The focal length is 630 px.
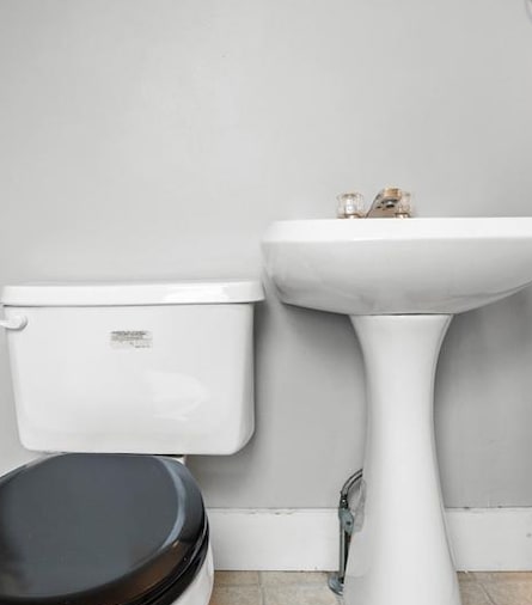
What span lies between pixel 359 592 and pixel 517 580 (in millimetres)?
445

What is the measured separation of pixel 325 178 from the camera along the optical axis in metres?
1.36

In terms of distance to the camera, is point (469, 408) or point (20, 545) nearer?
point (20, 545)

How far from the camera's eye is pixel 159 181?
1.36 m

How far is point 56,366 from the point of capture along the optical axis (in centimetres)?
118

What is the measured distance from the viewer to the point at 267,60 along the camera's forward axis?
4.43ft

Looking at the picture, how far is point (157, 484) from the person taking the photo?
0.88m

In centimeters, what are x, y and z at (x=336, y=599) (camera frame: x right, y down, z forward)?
(15, 62, 127)

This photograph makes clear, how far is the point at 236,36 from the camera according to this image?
4.43 feet

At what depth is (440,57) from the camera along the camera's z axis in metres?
1.35

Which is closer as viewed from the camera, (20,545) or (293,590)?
(20,545)

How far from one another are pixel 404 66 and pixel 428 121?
126 millimetres

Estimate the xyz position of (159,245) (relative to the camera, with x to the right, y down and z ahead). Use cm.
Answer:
(-23, -12, 136)

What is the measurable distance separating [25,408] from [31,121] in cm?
61

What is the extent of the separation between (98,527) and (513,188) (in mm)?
1086

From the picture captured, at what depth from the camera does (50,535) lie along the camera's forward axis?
0.74m

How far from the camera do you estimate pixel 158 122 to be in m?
1.36

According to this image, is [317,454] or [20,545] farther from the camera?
[317,454]

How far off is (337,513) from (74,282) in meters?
0.75

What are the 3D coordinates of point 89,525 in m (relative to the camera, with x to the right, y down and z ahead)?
(-0.22, 0.27, 0.77)

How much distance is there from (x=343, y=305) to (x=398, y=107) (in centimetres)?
53
